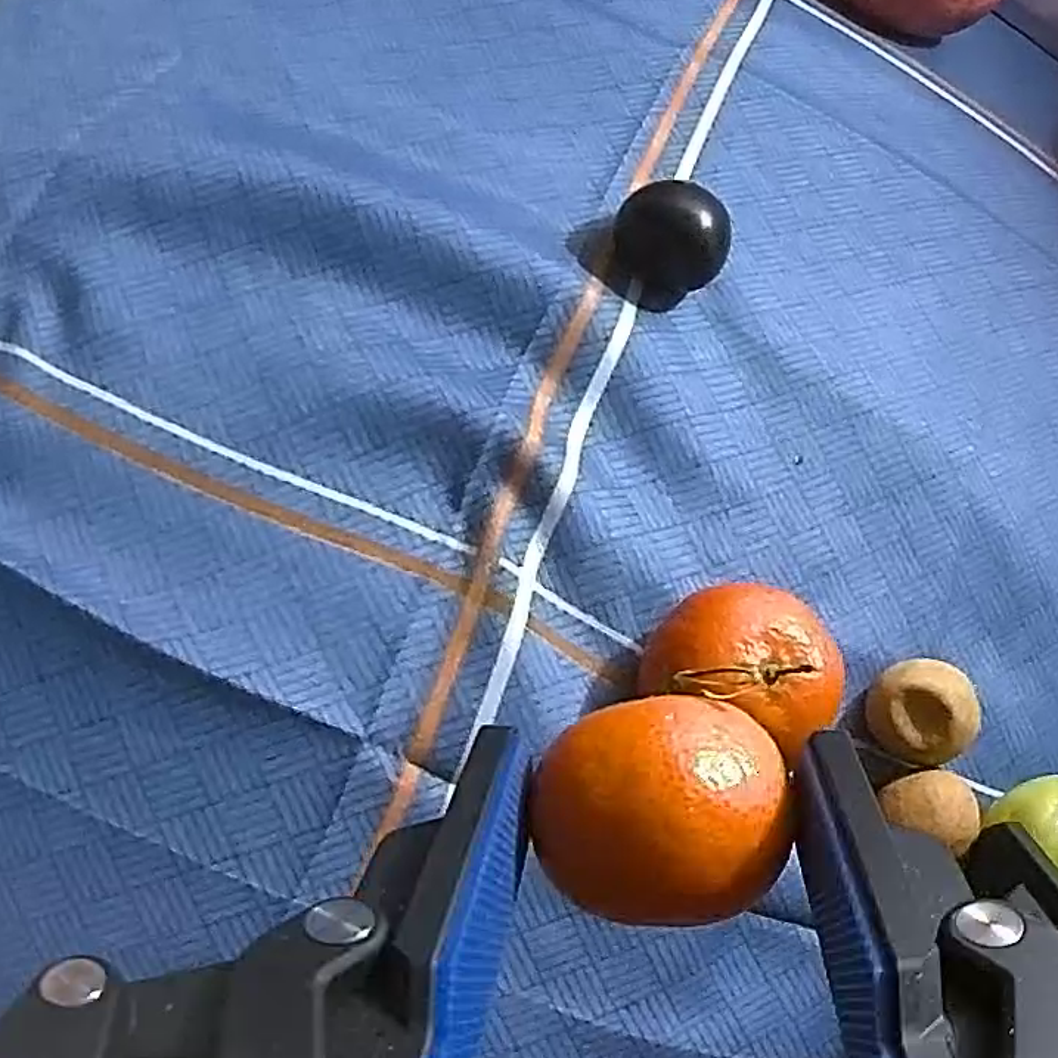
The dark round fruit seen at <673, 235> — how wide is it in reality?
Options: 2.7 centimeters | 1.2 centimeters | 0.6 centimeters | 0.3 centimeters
2.7 centimeters
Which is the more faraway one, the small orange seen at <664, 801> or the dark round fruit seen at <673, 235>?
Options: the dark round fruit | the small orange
the dark round fruit
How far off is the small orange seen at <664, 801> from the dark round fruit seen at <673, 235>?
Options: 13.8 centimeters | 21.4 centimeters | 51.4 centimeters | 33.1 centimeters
13.8 centimeters
